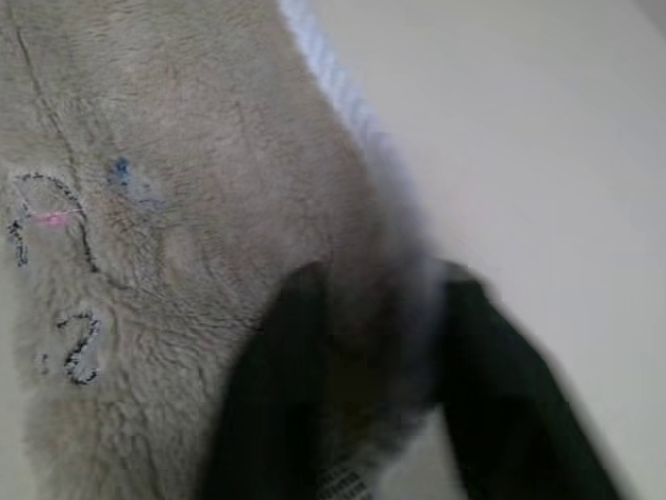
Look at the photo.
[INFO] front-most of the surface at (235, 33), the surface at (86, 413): The surface at (86, 413).
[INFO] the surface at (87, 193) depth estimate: 9.1 centimetres.
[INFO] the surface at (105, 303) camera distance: 8.2 centimetres.
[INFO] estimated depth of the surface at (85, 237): 8.7 centimetres.
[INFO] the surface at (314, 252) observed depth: 9.7 centimetres.
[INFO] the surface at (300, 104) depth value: 11.0 centimetres.
